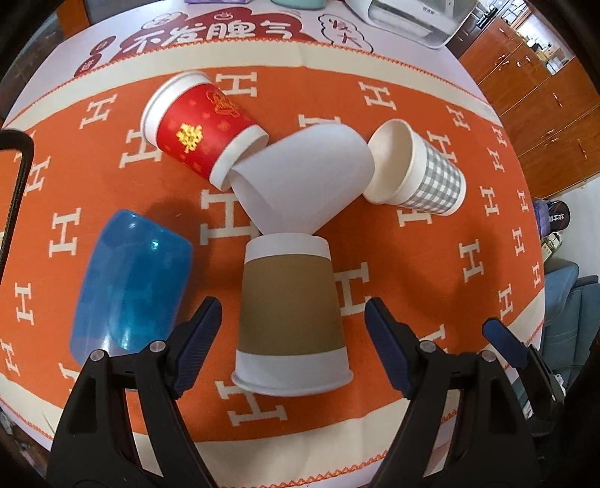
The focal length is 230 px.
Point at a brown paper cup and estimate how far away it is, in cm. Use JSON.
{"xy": [290, 339], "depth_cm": 10.2}
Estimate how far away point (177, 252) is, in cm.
12.4
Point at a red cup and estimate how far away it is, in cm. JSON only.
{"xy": [188, 119], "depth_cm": 12.4}
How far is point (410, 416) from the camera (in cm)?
4.5
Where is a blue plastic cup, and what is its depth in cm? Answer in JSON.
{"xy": [140, 263], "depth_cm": 10.7}
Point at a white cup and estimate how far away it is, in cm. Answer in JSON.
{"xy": [294, 185], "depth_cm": 13.0}
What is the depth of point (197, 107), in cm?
12.4
